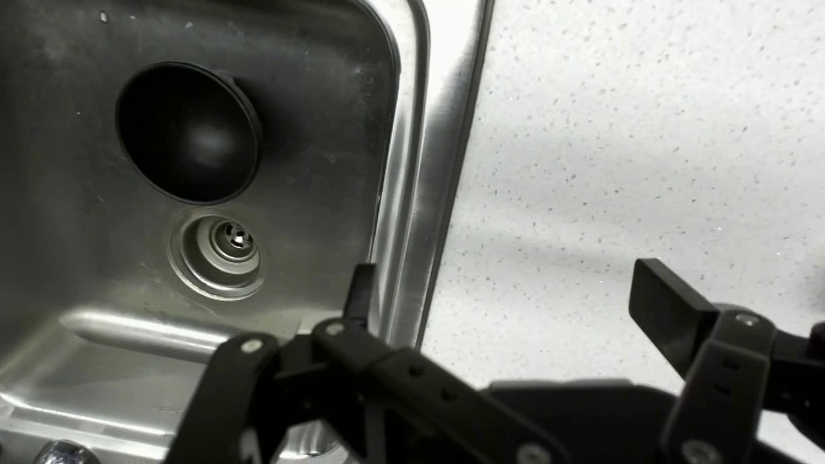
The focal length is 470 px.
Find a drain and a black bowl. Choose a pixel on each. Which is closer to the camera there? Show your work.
Drain: at (220, 258), depth ≈ 52.9 cm
Black bowl: at (186, 135), depth ≈ 43.7 cm
Compare the depths: 43.7 < 52.9
Closer to the camera: black bowl
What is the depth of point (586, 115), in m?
0.308
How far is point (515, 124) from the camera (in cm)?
31.3
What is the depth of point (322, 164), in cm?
44.4
